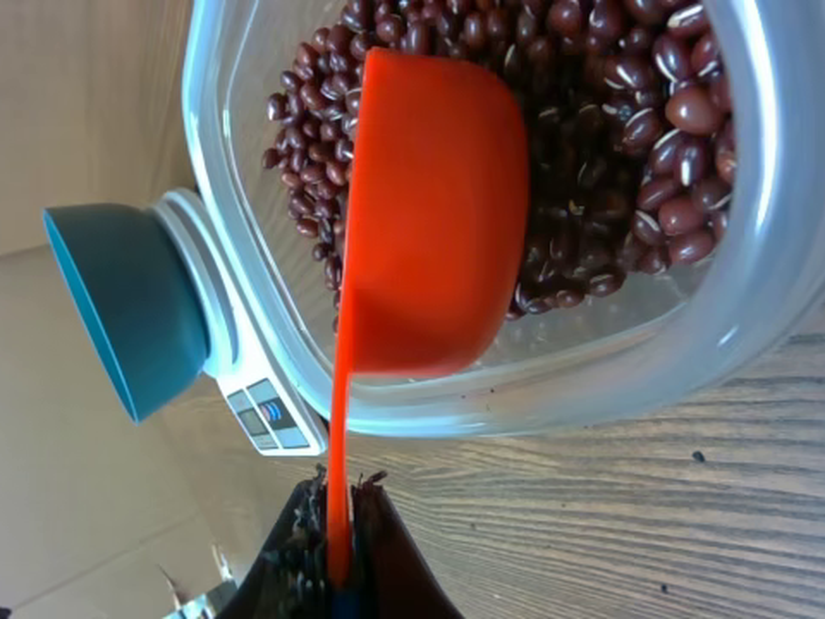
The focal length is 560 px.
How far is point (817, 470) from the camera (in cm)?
13.0
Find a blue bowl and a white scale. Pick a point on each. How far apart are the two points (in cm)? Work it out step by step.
Blue bowl: at (131, 289), depth ≈ 34.5 cm
White scale: at (284, 427), depth ≈ 40.2 cm
Offset across the image ≈ 13.1 cm
Depth offset = 40.2 − 34.5 = 5.7 cm
Straight-line distance = √(offset across the image² + depth offset²) = √(13.1² + 5.7²) = 14.3 cm
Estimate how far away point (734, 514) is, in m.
0.151
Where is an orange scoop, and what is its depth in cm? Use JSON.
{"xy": [437, 198], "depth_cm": 9.5}
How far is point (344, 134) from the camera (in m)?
0.161
